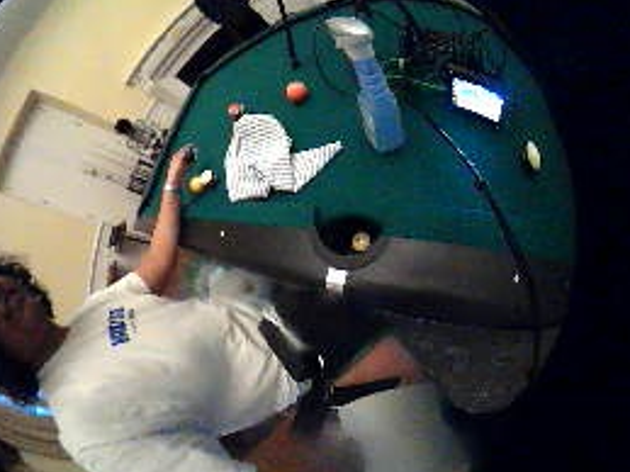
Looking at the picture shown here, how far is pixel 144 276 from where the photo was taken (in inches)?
14.94

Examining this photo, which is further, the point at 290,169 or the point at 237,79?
the point at 237,79

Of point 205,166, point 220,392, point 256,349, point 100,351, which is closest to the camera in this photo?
point 100,351

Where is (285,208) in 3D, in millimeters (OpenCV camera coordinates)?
(-60, -60, 401)

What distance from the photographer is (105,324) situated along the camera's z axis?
0.580ft

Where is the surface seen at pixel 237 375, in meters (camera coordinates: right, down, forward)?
(-0.126, 0.270, 0.283)

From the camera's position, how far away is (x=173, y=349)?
8.61 inches

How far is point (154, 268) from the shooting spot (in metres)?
0.409

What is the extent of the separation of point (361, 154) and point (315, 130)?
145 mm

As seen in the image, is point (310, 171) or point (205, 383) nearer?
point (205, 383)

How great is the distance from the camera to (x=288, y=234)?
0.350 m

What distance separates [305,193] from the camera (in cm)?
39.4

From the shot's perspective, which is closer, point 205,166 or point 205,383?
point 205,383

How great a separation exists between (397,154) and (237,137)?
14.16 inches

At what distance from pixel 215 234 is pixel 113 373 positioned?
372 mm

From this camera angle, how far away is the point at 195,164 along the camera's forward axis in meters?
0.638

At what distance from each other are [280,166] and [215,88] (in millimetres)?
986

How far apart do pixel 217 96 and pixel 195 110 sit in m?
0.227

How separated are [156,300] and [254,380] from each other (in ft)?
0.960

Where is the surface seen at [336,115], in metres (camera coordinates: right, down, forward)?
(0.069, -0.287, 0.418)

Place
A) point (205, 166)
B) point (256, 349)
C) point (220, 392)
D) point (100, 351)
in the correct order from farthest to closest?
point (205, 166) > point (256, 349) > point (220, 392) > point (100, 351)

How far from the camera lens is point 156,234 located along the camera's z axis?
0.441 m

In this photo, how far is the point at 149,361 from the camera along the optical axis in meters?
0.172
